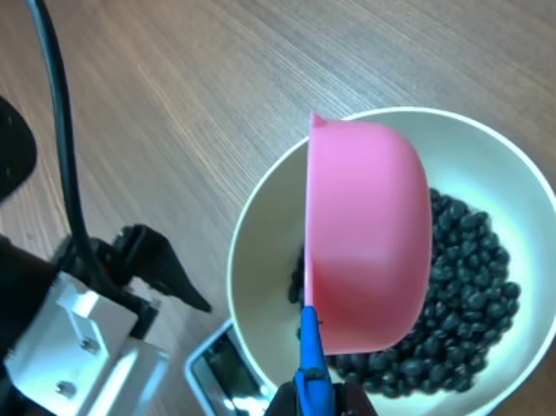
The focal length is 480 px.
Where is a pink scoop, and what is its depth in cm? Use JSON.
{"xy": [368, 225], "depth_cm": 12.6}
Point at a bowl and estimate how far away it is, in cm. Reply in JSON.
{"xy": [481, 170], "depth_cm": 26.3}
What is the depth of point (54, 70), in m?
0.166
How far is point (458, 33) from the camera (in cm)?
39.0
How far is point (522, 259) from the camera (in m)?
0.257
